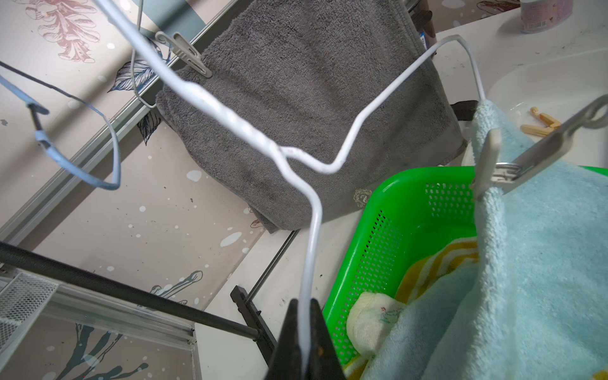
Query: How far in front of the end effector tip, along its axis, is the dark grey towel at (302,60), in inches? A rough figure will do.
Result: 11
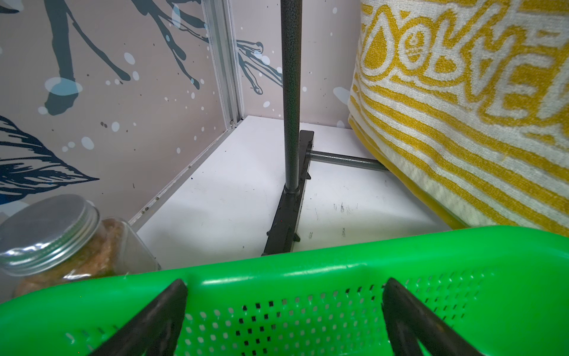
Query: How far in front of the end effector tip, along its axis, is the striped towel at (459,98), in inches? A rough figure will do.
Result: 5
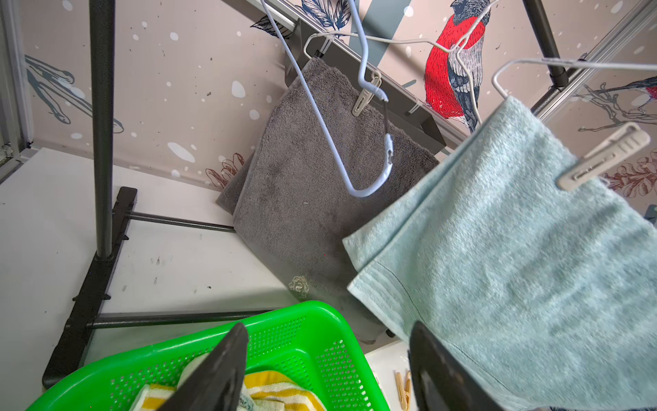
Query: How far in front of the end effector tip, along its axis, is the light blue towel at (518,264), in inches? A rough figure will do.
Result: 5
